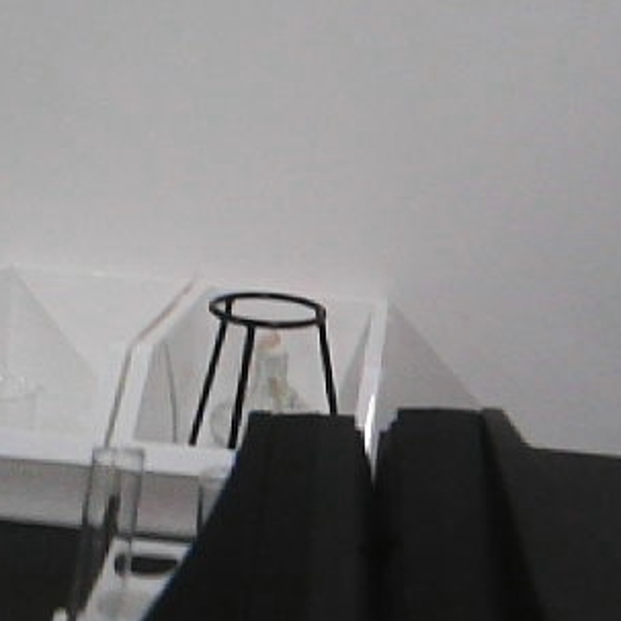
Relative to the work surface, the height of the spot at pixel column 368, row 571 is 11 inches.
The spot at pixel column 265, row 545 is 11 inches above the work surface.
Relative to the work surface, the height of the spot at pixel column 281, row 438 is 11 inches.
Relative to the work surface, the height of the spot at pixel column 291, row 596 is 11 inches.
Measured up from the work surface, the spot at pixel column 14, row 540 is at 0 inches.
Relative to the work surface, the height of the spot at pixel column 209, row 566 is 11 inches.
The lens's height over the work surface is 13 inches.
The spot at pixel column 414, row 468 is 11 inches above the work surface.
